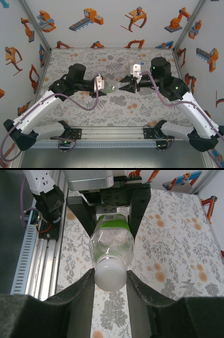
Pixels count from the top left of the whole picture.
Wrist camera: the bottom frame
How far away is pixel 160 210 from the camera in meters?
0.716

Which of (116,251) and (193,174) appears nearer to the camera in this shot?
(116,251)

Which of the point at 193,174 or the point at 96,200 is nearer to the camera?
the point at 96,200

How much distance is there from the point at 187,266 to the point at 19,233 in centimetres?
67.7

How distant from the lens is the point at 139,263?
569 millimetres

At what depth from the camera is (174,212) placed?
28.63 inches

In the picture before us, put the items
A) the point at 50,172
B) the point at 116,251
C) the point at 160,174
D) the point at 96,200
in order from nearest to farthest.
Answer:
the point at 116,251 < the point at 96,200 < the point at 50,172 < the point at 160,174

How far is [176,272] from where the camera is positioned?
1.911ft

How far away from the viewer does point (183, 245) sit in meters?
0.649

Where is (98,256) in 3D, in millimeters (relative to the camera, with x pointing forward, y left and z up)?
(172, 16, -3)

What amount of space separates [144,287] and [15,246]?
551 millimetres

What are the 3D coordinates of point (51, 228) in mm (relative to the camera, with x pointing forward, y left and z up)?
(548, 229, 96)

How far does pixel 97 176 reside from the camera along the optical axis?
12.2 cm

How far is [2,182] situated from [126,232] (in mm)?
697

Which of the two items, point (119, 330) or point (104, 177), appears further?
point (119, 330)

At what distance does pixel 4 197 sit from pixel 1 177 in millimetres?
112

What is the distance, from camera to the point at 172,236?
0.659 meters

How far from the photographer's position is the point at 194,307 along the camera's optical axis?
0.033m

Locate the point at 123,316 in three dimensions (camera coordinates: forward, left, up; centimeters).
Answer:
(47.6, -3.9, -20.5)

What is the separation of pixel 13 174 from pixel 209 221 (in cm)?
99.1

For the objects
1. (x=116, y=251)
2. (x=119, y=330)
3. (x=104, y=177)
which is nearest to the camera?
(x=104, y=177)

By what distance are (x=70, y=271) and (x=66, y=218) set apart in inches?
8.94

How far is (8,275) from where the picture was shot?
1.516ft
